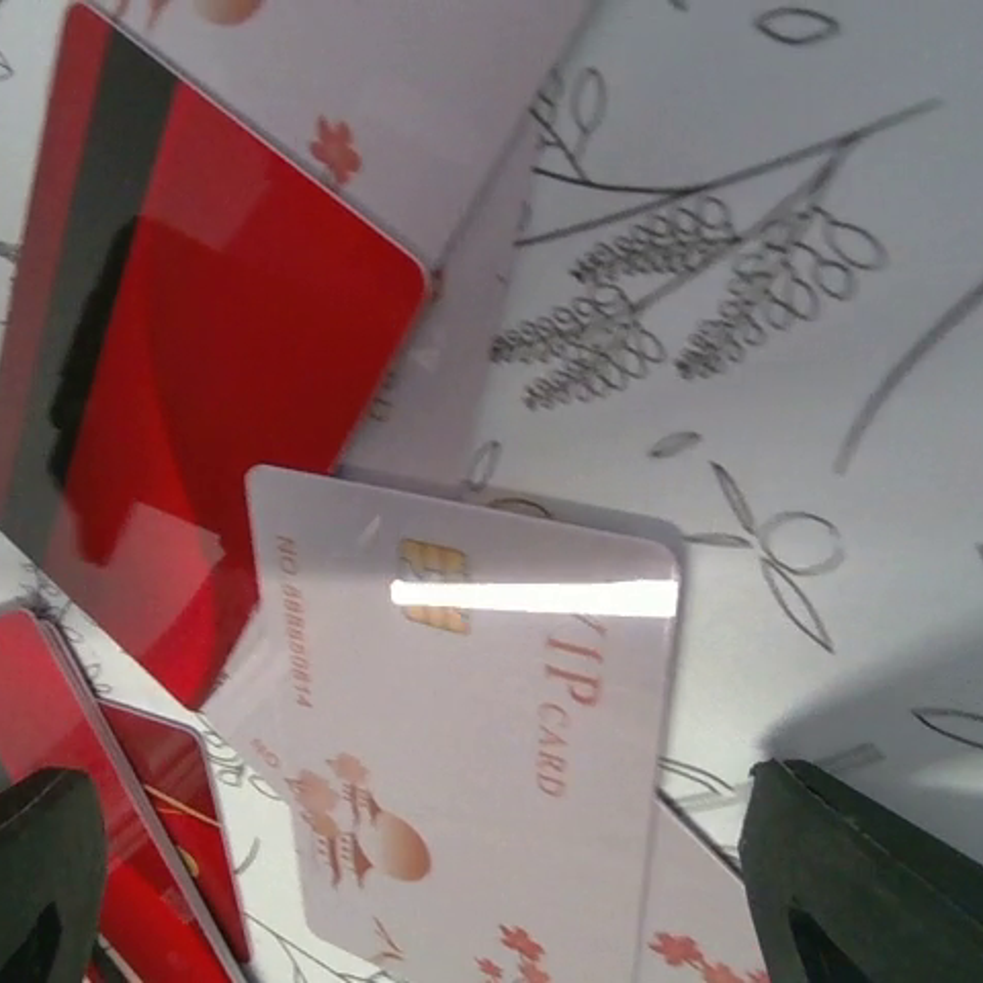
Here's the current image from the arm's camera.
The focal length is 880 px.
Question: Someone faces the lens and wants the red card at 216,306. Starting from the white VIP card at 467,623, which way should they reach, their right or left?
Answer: right

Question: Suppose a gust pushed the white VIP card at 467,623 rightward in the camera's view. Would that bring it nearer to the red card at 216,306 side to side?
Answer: no

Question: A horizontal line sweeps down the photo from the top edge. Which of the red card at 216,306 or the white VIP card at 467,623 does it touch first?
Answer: the red card

